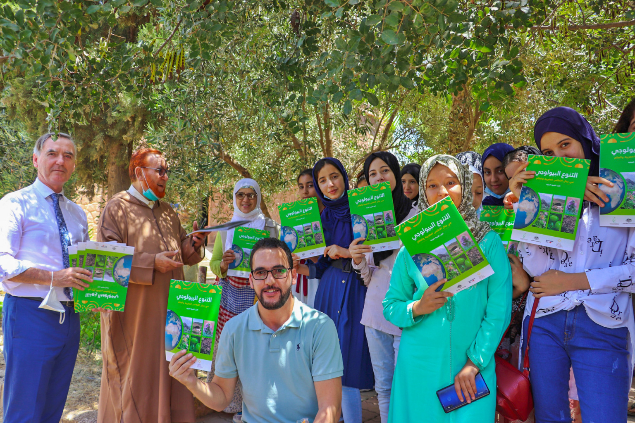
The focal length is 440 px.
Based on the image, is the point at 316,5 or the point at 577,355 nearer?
the point at 577,355

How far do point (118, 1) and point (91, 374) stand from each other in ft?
16.1

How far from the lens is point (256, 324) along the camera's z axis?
239cm

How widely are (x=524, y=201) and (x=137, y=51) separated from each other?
136 inches

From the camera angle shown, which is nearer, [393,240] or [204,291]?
[204,291]

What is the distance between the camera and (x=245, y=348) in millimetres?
2371

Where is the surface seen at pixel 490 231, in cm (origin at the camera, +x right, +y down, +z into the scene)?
(98, 12, 250)

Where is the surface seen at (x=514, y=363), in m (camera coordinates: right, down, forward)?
(1.18, 0.91, 2.65)

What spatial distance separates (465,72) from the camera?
11.3 ft

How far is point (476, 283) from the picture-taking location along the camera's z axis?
2412 mm

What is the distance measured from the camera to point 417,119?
7641 mm

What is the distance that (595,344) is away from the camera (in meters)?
2.18

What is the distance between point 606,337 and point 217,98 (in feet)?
13.3

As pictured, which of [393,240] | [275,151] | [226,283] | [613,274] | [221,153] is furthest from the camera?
[275,151]

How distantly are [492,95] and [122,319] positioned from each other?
3504mm

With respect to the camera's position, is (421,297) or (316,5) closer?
(421,297)

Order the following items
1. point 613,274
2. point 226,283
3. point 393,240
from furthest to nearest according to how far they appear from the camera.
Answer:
point 226,283, point 393,240, point 613,274

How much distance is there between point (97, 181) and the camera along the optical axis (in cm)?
825

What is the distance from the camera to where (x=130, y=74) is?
12.1ft

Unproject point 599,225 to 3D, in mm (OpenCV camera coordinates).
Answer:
(1462, 74, 2293)

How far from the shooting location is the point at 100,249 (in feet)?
10.7

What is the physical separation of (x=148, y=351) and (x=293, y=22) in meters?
3.20

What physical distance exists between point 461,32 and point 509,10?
42 cm
